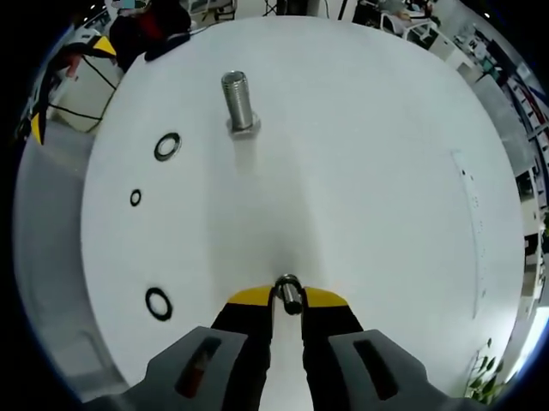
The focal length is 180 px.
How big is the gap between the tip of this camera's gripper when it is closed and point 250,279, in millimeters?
32

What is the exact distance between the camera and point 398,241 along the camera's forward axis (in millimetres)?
149

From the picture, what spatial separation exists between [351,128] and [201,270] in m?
0.202

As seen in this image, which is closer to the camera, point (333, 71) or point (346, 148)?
point (346, 148)

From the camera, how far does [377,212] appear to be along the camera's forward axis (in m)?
0.154

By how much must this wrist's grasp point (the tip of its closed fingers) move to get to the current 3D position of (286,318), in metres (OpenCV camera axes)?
(0.000, 0.029, 0.007)

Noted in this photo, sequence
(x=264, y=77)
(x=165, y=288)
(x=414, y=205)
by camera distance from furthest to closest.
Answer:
1. (x=264, y=77)
2. (x=414, y=205)
3. (x=165, y=288)

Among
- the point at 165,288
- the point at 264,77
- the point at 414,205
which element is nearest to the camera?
the point at 165,288

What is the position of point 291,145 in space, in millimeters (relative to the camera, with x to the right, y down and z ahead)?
(10, -61, 165)

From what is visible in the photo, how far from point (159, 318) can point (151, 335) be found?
3.1cm

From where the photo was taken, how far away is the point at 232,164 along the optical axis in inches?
6.25

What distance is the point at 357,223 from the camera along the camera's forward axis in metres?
0.151

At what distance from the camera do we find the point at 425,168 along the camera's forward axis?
168mm

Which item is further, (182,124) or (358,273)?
(182,124)

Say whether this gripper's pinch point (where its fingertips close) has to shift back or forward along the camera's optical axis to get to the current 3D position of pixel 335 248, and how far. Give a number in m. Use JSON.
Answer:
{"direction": "forward", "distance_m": 0.021}

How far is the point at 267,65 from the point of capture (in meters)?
0.193

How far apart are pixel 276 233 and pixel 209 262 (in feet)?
0.203

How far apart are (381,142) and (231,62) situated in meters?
0.234

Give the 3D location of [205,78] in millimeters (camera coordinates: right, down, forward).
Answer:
(-103, -181, 186)

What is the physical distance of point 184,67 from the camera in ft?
0.640

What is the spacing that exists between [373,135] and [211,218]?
0.615 ft

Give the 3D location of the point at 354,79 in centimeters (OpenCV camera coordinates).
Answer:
(10.5, -18.6, 19.4)

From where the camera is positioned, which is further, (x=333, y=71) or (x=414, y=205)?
(x=333, y=71)

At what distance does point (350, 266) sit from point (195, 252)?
13.4 centimetres

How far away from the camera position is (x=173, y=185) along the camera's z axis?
15.3 centimetres

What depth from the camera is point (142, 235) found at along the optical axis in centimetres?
14.1

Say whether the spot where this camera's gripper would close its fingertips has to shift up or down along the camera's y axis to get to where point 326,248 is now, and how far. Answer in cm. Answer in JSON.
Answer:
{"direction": "up", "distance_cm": 2.9}
